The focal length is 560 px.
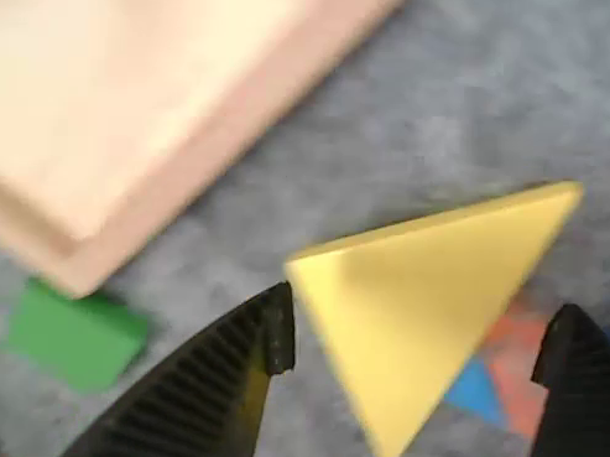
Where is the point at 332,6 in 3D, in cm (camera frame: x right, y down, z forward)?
(0.5, -4.0, 10.1)

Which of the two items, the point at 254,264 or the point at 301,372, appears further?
the point at 301,372

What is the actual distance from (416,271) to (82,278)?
3.48 inches

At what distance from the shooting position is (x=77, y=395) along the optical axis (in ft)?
0.660

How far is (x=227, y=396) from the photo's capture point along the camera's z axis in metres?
0.097

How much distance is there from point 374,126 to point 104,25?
0.060 m

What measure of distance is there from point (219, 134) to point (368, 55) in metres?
0.035

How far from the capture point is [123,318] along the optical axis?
0.546ft

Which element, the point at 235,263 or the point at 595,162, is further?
the point at 235,263

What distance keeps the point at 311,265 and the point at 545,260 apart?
56mm

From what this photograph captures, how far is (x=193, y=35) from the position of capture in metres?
0.115

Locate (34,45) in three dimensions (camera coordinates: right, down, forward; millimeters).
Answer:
(-58, -40, 124)

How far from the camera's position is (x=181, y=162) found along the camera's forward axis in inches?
4.95

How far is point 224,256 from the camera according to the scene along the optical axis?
5.96 inches

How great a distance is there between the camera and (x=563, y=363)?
0.099m

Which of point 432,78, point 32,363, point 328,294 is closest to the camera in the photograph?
point 432,78

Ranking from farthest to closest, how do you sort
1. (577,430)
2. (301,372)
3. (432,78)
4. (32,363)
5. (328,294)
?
(32,363) > (301,372) > (328,294) > (432,78) > (577,430)

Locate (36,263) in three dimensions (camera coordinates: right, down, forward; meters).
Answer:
(-0.070, 0.009, 0.152)

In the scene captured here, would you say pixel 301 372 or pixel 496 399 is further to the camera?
pixel 301 372

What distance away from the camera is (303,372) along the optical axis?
0.564 ft

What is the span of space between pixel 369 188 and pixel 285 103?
3.0cm

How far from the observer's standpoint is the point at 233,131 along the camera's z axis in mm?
119

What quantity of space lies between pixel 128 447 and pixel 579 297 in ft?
0.356
